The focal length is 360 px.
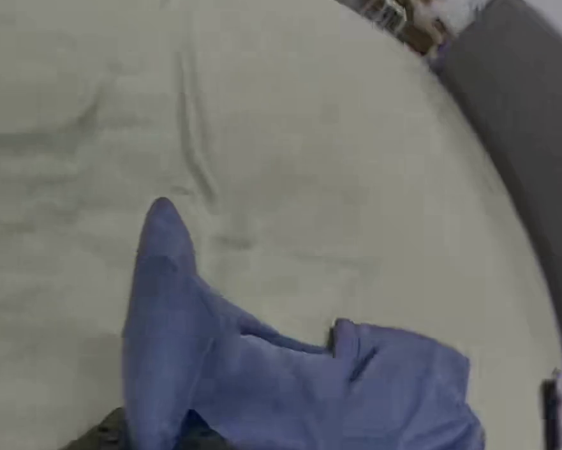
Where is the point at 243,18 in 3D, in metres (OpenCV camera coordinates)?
(-0.045, -0.384, 0.617)

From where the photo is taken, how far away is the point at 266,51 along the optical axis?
1.884 ft

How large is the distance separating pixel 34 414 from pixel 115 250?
13.2 centimetres

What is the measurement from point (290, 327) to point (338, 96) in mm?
443

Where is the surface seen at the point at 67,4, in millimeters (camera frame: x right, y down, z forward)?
(-268, -324, 391)

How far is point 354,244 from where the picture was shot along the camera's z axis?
1.340 feet

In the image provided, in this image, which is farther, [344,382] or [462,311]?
[462,311]

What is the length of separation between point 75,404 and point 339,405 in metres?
0.201

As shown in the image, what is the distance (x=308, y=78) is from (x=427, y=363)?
0.457 metres

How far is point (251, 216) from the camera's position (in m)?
0.342

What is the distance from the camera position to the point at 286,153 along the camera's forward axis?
0.429 m

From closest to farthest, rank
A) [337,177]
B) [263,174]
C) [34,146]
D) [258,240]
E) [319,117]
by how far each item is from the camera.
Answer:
[34,146] < [258,240] < [263,174] < [337,177] < [319,117]

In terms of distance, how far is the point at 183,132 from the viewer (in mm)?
355

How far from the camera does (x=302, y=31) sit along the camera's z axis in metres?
0.737

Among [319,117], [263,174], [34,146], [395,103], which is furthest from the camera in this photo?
[395,103]

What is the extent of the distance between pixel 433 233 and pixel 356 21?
2.953ft

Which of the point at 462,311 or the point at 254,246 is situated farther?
the point at 462,311

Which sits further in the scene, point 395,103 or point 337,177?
point 395,103

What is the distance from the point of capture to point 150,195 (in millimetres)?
291

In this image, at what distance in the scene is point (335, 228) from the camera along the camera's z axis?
403 millimetres

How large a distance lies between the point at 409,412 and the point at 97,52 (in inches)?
19.79

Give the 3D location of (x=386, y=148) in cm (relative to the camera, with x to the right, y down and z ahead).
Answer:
(18.2, -12.6, 60.1)

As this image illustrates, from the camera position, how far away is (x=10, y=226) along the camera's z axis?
207 mm
